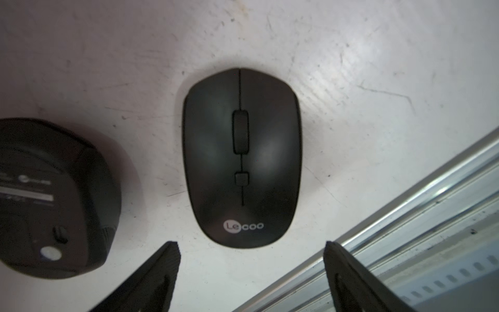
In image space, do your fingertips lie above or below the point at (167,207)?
below
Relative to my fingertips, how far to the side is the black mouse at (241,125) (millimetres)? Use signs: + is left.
4
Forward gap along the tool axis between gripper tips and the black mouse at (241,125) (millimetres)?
9
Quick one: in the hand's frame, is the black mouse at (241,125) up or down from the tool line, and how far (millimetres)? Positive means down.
-65
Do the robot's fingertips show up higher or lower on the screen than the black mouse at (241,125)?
lower
